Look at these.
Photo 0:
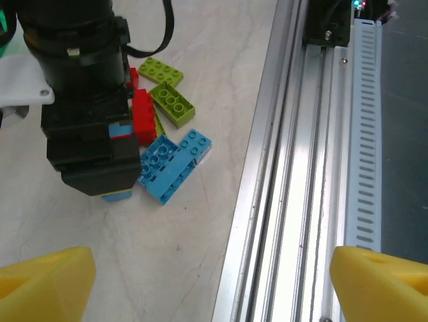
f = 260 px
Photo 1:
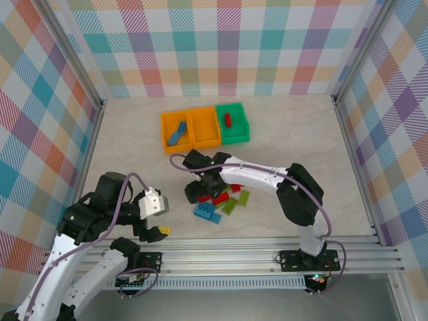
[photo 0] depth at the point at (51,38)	15.4 cm.
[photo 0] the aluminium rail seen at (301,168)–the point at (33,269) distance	31.2 cm.
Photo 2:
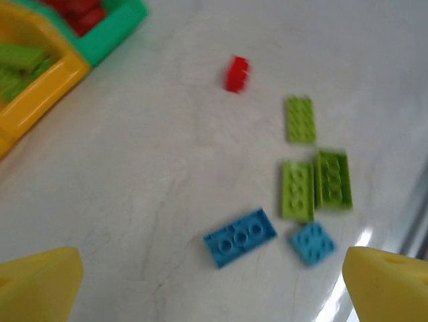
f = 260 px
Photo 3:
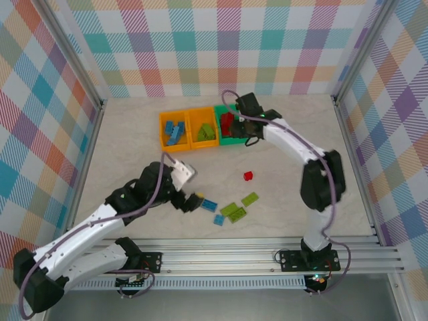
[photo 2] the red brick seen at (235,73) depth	31.3 cm.
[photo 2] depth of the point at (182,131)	31.4 cm.
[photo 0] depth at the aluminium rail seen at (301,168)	33.6 cm.
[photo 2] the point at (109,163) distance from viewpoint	29.6 cm.
